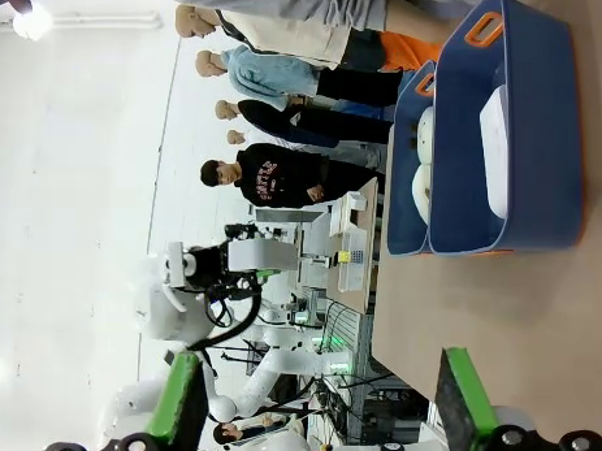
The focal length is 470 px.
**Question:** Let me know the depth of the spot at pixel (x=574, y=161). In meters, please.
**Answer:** 0.40 m

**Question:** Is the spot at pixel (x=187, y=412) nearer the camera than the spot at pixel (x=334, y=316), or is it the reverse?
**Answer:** The spot at pixel (x=187, y=412)

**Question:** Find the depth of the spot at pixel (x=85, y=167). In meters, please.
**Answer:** 4.30 m

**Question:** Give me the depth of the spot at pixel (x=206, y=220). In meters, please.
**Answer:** 4.53 m

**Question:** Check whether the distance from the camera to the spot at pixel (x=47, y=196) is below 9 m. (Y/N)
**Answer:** Y

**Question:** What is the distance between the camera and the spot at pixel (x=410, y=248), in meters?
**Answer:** 0.76 m

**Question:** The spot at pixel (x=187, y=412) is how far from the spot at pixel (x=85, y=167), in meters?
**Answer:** 4.71 m

